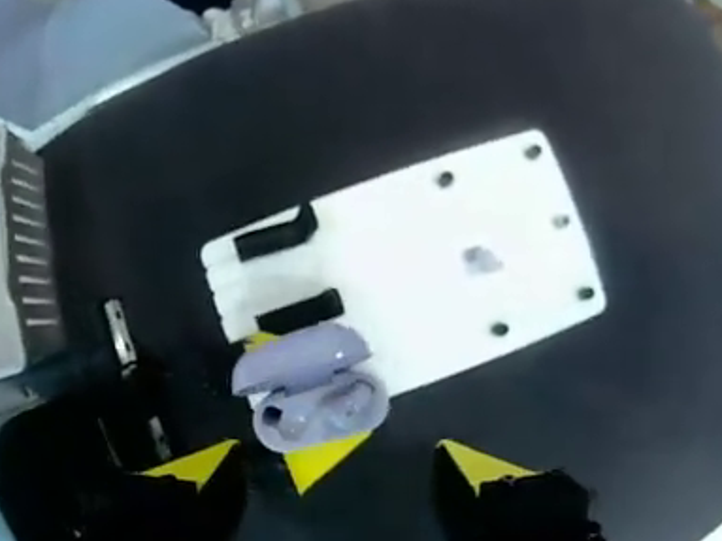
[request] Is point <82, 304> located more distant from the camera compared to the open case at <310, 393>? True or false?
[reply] True
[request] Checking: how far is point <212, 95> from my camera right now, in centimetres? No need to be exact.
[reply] Point <212, 95> sits about 32 centimetres away.
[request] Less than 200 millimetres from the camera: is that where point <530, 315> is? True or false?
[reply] False
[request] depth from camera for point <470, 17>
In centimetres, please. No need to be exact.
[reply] The depth is 31 centimetres.
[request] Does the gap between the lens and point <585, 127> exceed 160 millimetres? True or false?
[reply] True
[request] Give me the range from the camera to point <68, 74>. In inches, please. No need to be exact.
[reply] I'd say 42 inches.
